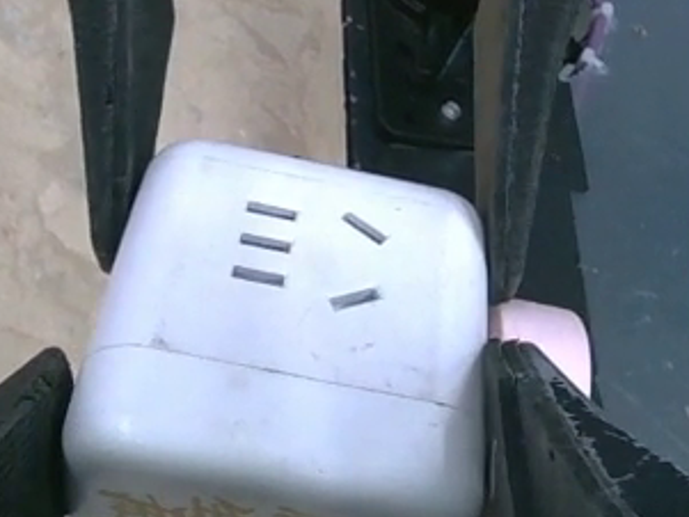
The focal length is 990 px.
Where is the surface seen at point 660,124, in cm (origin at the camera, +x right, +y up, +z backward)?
(17.1, 7.3, -52.8)

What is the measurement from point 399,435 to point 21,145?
0.314m

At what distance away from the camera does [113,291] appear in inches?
5.39

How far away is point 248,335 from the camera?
0.438ft

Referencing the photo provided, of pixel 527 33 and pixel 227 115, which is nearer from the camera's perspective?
pixel 527 33

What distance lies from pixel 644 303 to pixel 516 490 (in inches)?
14.54

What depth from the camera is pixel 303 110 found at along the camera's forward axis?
458mm

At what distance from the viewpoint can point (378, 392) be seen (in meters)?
0.132

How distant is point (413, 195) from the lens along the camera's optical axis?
153mm

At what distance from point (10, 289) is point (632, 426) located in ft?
0.891

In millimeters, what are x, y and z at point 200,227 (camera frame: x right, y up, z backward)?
(-21, 5, -142)

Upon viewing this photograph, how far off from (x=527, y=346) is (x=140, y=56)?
0.237 ft

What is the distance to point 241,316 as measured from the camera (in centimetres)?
13.5

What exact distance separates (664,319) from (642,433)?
0.202 ft

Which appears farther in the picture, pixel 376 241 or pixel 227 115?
pixel 227 115

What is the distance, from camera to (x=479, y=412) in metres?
0.136

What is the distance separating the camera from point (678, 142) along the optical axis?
0.527 m

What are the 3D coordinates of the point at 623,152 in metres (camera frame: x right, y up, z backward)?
(0.146, 0.056, -0.510)

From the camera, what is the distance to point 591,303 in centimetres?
46.2

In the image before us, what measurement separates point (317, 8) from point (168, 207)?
0.363 meters
